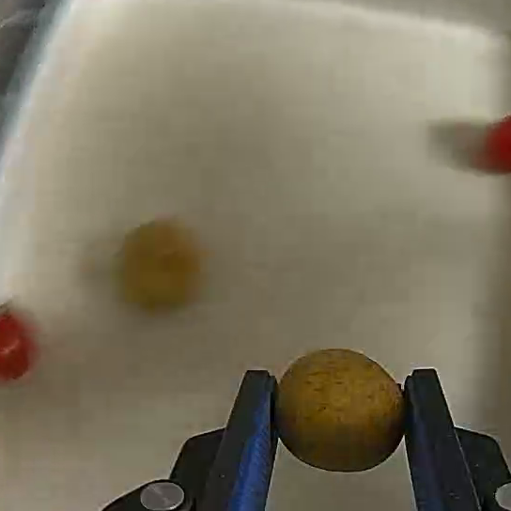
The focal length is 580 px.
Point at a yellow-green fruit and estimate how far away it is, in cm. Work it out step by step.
Location: (337, 399)
Opposite edges: (339, 348), (339, 471)
Apparent size = 471 - 348 = 123 px
True size ≈ 2.4 cm
Depth = focal length · true size / apparent size = 580 · 2.4 / 123 = 11.3 cm
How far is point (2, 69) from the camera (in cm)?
20.8
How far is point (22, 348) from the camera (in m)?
0.163
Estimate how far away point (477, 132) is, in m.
0.205
